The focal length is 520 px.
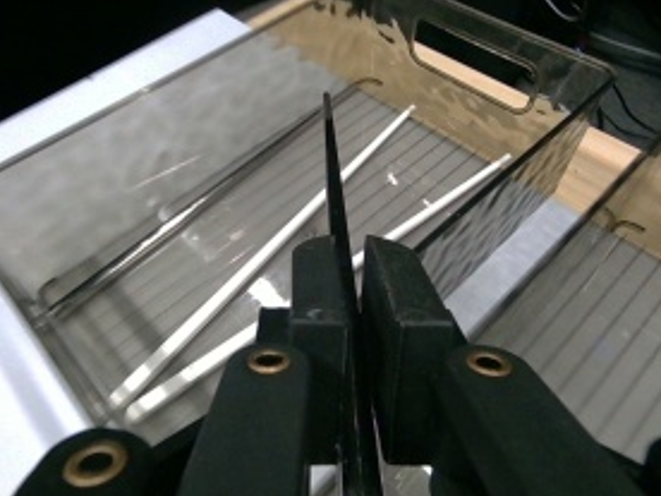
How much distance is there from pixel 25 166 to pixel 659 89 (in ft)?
5.111

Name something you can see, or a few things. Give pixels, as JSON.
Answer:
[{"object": "thin dark chopstick", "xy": [334, 192]}]

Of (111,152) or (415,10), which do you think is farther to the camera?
(415,10)

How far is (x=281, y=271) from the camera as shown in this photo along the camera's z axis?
267mm

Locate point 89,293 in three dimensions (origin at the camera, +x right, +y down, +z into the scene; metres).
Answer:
(-0.124, 0.023, 0.260)

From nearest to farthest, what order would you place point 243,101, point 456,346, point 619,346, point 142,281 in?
point 456,346
point 619,346
point 142,281
point 243,101

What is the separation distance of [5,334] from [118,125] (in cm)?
11.8

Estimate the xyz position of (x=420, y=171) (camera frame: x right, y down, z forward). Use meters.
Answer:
(0.052, -0.045, 0.310)

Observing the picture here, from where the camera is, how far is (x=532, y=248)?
0.276 meters

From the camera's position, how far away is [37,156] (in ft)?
0.726

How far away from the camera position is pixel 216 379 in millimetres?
232

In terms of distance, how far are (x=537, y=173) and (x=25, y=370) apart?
0.831 feet

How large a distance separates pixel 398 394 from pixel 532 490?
0.093 ft

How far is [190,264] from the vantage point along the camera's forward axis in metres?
0.270

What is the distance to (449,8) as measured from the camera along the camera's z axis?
28.7cm

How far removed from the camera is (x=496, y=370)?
72mm

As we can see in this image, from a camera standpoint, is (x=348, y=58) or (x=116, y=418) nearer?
(x=116, y=418)

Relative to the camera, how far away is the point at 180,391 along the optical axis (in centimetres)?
22.9
